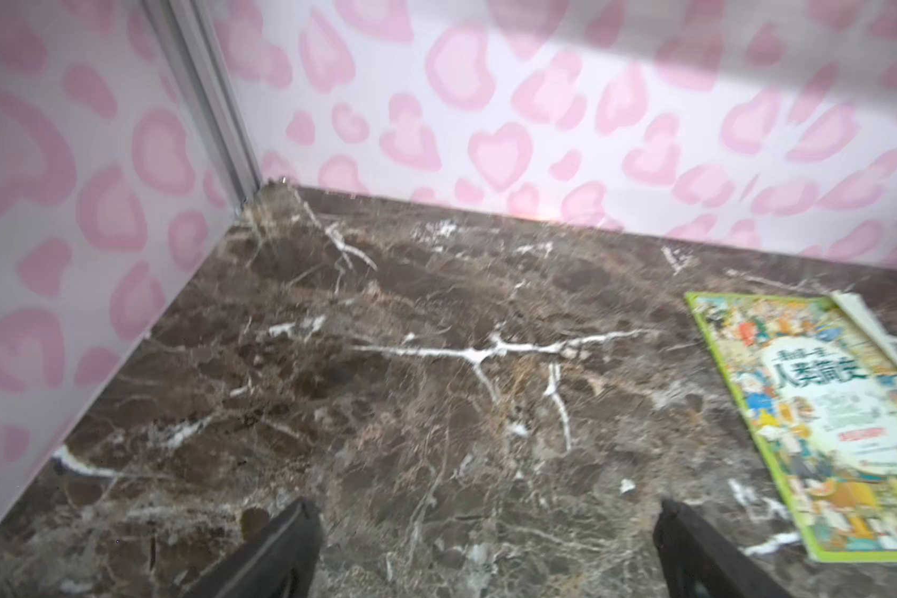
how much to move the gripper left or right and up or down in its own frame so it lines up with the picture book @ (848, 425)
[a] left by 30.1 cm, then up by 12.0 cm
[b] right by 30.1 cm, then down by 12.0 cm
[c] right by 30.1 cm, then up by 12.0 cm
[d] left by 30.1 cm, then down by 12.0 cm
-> [b]
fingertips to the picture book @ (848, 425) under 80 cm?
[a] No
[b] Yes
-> [b]
